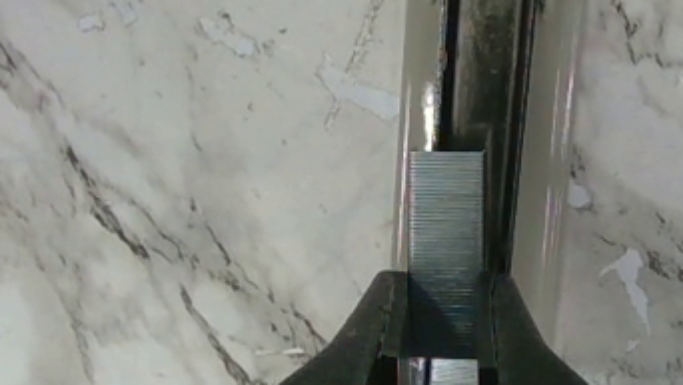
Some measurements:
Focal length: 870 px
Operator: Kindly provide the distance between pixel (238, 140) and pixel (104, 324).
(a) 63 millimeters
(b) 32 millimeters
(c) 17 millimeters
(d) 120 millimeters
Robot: a
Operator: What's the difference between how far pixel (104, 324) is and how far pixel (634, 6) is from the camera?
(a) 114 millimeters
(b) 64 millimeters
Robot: b
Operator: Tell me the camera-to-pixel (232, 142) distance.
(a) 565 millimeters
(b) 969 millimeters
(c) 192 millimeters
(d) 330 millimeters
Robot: c
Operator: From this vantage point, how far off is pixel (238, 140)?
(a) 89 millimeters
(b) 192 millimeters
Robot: b
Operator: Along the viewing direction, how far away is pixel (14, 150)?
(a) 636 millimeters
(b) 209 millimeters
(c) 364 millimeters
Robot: b
